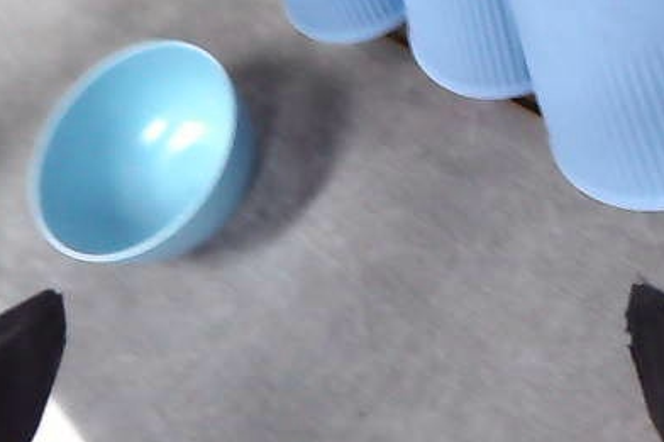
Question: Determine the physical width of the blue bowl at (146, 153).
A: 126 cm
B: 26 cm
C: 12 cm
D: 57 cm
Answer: C

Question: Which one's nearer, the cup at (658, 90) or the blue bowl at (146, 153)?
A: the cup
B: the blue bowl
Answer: A

